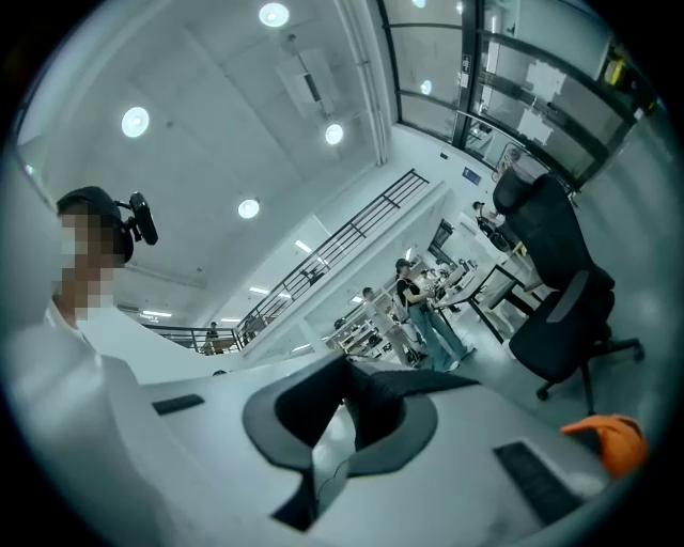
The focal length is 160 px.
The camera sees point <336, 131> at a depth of 10.9 ft.
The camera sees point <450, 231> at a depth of 18.0 ft.
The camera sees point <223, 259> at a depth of 17.3 ft.
